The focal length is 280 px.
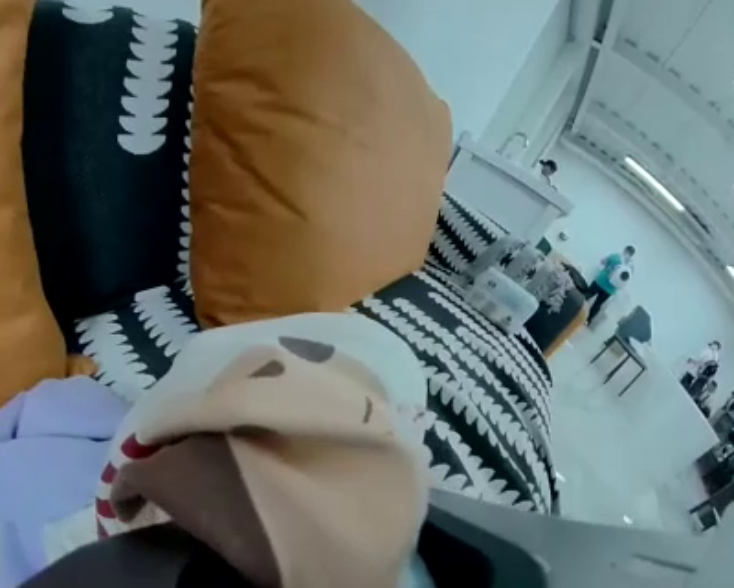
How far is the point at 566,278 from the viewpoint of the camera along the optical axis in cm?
62.4

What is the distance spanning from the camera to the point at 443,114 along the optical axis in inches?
18.83

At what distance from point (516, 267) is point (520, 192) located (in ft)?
1.894

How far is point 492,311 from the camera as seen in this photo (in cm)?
53.0

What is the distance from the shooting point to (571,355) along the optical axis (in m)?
2.280

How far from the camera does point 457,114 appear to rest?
880 mm

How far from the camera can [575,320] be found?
0.658 m

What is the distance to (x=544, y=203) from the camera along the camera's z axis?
0.978 metres

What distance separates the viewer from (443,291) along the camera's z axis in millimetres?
556

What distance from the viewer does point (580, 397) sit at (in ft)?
5.551

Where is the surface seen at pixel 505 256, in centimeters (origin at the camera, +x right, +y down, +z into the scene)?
(32.3, -9.7, 62.7)

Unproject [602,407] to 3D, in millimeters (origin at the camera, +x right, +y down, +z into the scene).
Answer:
(1956, 824, 1745)

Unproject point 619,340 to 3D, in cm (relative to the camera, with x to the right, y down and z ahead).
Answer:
(243.0, 32.6, 211.9)
